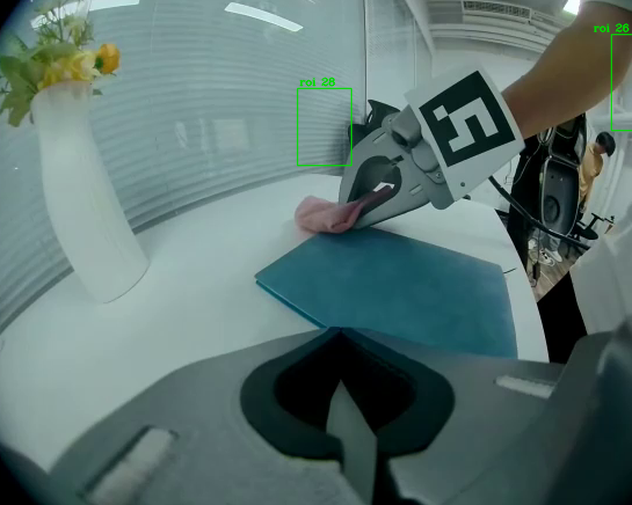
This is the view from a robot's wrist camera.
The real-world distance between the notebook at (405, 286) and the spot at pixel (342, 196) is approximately 5 in.
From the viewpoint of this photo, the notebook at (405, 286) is 5 in away.
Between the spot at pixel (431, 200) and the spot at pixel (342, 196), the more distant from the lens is the spot at pixel (342, 196).
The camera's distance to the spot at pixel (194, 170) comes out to 15 in.
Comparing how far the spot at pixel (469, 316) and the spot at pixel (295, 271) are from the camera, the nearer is the spot at pixel (469, 316).
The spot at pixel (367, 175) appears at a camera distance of 8 in.
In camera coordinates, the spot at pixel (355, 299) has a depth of 5 in.
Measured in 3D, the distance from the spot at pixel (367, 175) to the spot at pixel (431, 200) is 3 in.
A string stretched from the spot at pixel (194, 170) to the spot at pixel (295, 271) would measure 16 in.
